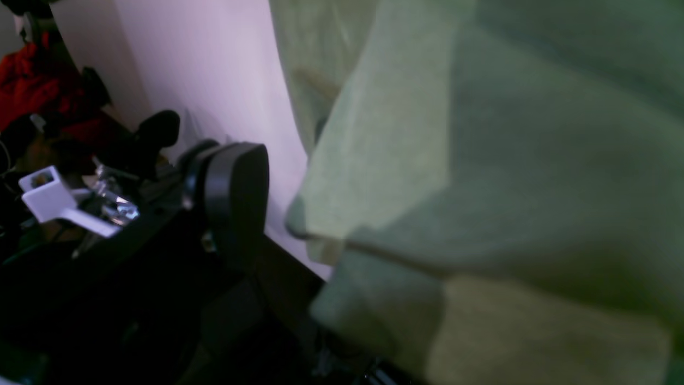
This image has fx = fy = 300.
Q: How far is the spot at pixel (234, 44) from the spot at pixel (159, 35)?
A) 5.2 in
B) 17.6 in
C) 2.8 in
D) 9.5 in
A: A
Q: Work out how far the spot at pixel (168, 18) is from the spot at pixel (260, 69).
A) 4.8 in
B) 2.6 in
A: A
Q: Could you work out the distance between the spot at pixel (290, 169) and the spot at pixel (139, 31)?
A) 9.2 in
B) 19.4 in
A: A
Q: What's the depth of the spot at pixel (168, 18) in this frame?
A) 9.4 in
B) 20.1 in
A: A
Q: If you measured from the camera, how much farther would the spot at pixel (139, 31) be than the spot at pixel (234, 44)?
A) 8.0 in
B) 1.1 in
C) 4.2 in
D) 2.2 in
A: C
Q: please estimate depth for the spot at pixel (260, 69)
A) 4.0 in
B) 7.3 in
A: B
